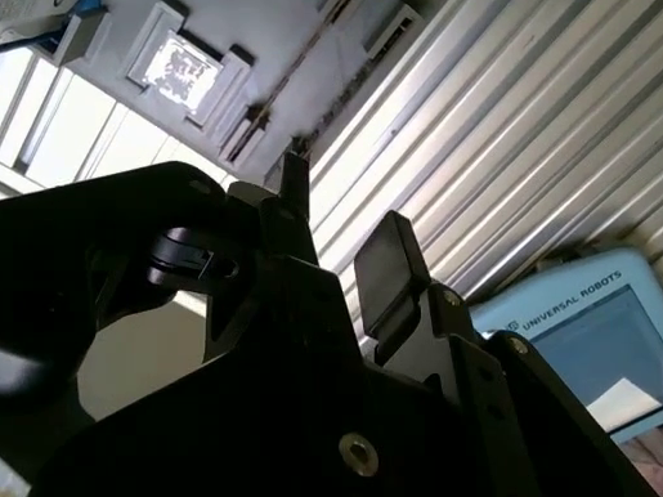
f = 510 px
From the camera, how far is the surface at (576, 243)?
I'd say 40.0 centimetres.

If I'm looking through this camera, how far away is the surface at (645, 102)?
The surface at (645, 102) sits about 34.2 centimetres away.

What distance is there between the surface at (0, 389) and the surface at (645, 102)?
Around 39.5 centimetres.

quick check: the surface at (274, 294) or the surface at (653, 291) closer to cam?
The surface at (274, 294) sits closer.

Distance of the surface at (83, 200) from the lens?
Estimated at 8.7 centimetres.

